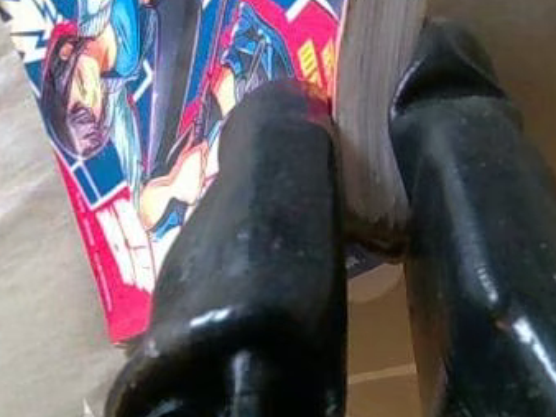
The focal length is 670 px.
Relative to the camera, the spot at x=492, y=165 sits at a depth of 0.065 m.
As the crow flies, the spot at x=30, y=249 to the spot at x=4, y=124 is 0.052 m.
Looking through the camera, the spot at x=303, y=58 is about 0.106 m away.
The camera's distance to the spot at x=22, y=412 comes out to 0.274 m.
Of the two, the spot at x=175, y=175 and the spot at x=30, y=249, the one nearest the camera is the spot at x=175, y=175.
The 3D distance between the spot at x=22, y=412 and the spot at x=278, y=50 comes to 0.213 m.
Looking at the spot at x=278, y=50 and the spot at x=4, y=124, the one further back is the spot at x=4, y=124.
